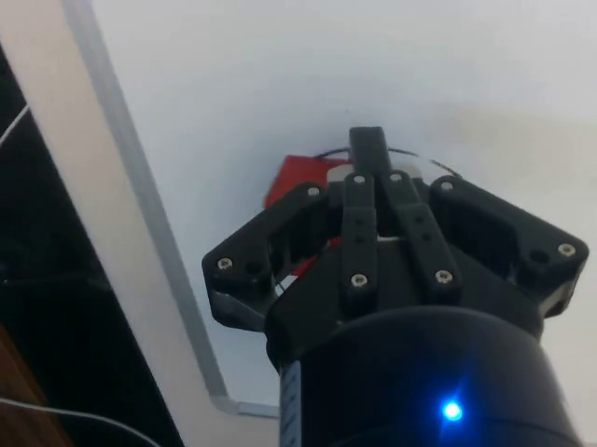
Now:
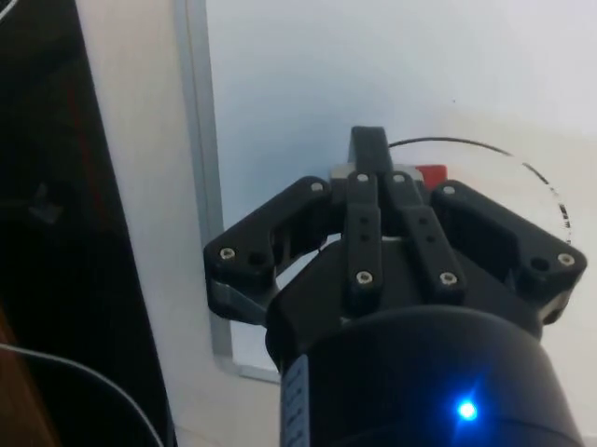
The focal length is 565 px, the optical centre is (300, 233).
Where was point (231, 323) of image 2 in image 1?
[219, 363]
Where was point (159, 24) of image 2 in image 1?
[79, 84]
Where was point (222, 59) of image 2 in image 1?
[139, 106]
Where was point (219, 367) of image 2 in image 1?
[217, 406]
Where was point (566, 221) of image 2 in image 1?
hidden
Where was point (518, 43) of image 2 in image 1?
[393, 46]
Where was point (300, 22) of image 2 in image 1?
[195, 61]
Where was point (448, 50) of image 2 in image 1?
[332, 65]
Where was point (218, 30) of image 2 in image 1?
[129, 80]
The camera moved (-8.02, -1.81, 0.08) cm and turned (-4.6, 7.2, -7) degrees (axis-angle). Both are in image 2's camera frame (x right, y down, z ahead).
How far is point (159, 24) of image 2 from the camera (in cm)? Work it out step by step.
Match in image 1: (79, 84)
Lens distortion: small
With the camera's turn undone = (79, 84) rotated by (4.6, -7.2, 7) degrees = (10, -9)
Disparity in x = 10 − 159 = -149 px
Pixels from centre = 10 − 300 = -290 px
Depth = (focal length × move right − pixels from centre × move ahead) / disparity = (565 × (-8.02) − (-290) × 0.08) / (-149) = (-4531.3 − (-23.2)) / (-149) = -4508.1 / (-149) = 30.3 cm
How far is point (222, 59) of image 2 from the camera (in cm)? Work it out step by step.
Match in image 1: (139, 106)
Lens distortion: small
With the camera's turn undone = (139, 106) rotated by (4.6, -7.2, 7) degrees = (75, 26)
Disparity in x = 75 − 222 = -147 px
Pixels from centre = 75 − 300 = -225 px
Depth = (focal length × move right − pixels from centre × move ahead) / disparity = (565 × (-8.02) − (-225) × 0.08) / (-147) = (-4531.3 − (-18)) / (-147) = -4513.3 / (-147) = 30.7 cm
